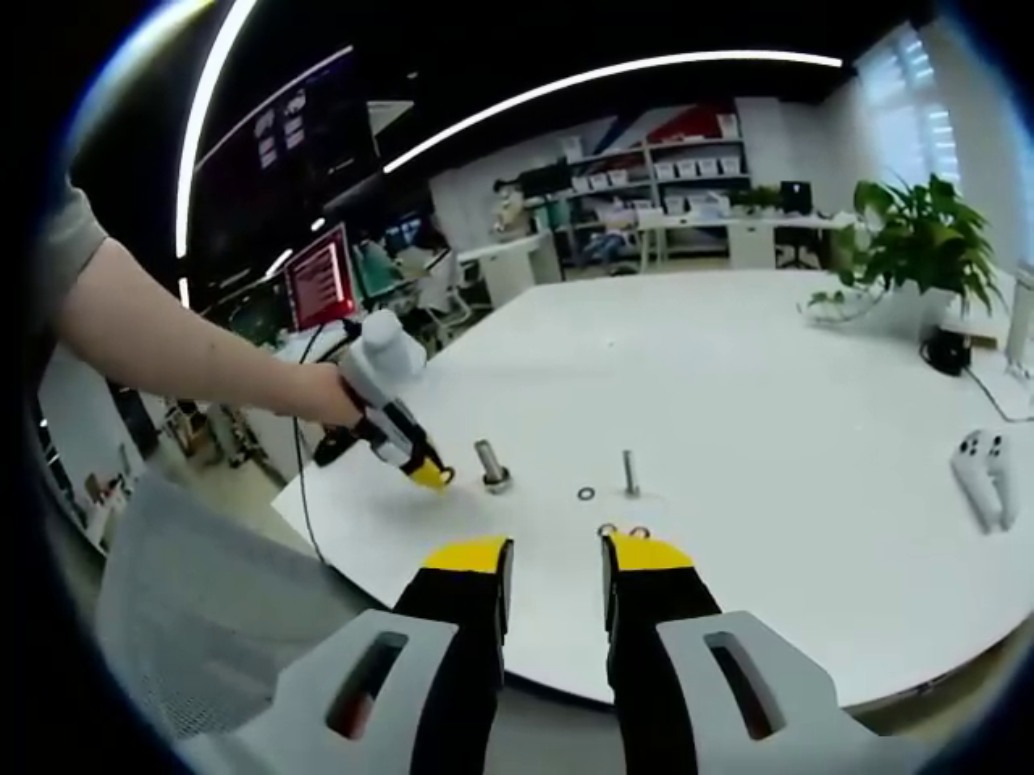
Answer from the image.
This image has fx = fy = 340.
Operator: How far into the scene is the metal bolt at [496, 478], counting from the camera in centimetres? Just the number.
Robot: 39.8
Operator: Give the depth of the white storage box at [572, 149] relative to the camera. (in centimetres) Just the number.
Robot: 470.8
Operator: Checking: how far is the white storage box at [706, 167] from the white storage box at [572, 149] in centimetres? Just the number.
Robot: 222.1
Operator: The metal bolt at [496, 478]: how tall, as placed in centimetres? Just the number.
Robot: 6.4
